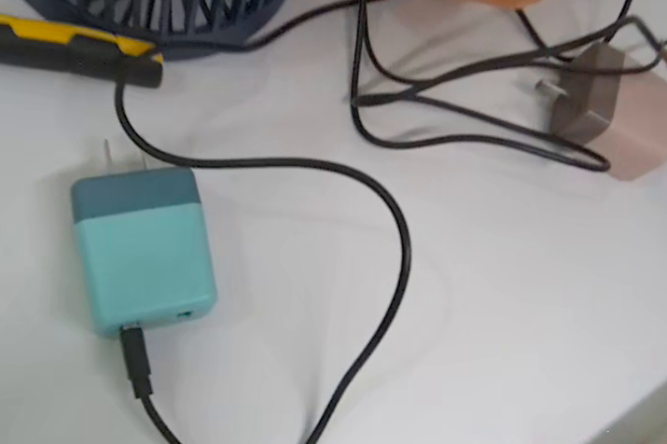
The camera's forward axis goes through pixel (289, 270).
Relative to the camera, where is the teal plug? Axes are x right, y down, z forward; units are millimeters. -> (-45, -14, 202)
